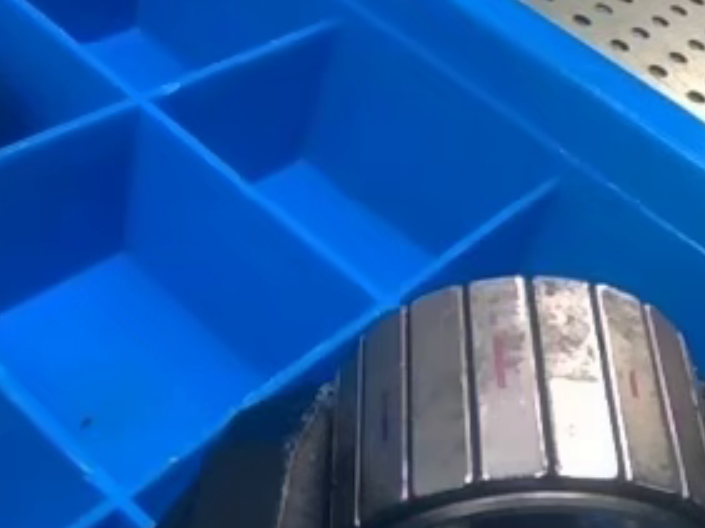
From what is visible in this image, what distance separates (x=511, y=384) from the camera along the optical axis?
8.2cm

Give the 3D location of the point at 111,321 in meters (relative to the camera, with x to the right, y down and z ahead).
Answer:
(-0.044, 0.011, 0.181)

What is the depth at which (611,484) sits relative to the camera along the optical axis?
76 millimetres

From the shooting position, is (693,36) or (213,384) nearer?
(213,384)

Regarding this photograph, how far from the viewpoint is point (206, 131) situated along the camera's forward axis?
189 millimetres

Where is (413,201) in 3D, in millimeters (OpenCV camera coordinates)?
(13, -13, 205)

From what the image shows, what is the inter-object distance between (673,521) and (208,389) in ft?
0.36

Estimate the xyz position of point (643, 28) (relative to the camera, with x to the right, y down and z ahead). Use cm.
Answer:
(10.0, -8.1, 33.9)

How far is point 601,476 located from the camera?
0.247 ft

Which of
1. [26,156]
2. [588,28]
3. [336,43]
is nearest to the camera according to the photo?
[26,156]

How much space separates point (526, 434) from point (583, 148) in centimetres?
10.6

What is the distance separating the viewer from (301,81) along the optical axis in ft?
0.66

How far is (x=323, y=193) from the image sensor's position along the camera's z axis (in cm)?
21.5

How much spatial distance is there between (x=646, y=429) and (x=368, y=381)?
0.084 feet

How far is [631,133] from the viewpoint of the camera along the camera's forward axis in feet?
0.55

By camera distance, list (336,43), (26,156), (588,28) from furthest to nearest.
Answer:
(588,28)
(336,43)
(26,156)

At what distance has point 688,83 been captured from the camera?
0.32 metres

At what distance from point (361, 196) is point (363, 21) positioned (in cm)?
3.7

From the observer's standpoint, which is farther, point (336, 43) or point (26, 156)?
point (336, 43)

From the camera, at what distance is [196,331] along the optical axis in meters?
0.18

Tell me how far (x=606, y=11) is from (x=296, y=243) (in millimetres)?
223
